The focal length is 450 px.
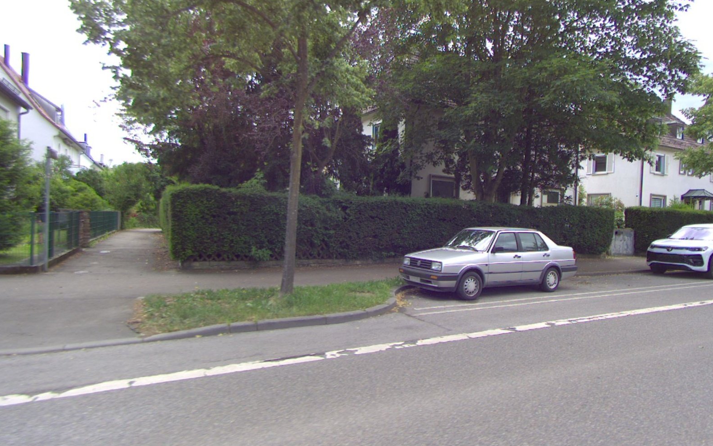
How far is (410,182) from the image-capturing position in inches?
860

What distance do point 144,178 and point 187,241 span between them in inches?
928

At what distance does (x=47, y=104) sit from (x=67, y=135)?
8.43 ft

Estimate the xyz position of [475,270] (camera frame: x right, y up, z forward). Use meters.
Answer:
(2.42, -0.93, 8.93)

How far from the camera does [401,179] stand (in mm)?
20280

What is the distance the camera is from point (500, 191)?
66.9ft

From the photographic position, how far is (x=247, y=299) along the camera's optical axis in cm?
715

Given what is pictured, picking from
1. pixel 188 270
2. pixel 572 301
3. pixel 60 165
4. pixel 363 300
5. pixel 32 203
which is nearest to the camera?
pixel 363 300

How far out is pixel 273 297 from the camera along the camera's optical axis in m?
7.37

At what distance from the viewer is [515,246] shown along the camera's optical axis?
31.5ft

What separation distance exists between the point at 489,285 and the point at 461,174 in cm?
1102

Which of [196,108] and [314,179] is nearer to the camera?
[196,108]

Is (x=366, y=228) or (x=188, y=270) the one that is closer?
(x=188, y=270)

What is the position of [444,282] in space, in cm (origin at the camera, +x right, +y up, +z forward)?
(174, -112, 868)

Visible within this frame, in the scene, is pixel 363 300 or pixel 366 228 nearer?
pixel 363 300

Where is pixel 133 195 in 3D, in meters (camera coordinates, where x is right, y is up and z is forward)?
(-15.04, 1.79, 30.86)

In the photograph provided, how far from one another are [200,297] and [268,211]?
4.30 m

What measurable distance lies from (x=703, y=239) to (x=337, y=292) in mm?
12299

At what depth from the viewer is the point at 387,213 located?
1285 cm

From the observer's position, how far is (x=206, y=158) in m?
13.9

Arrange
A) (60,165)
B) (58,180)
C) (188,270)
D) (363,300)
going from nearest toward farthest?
1. (363,300)
2. (188,270)
3. (58,180)
4. (60,165)

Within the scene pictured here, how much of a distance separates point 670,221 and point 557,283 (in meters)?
12.5

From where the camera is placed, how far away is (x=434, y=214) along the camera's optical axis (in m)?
13.8
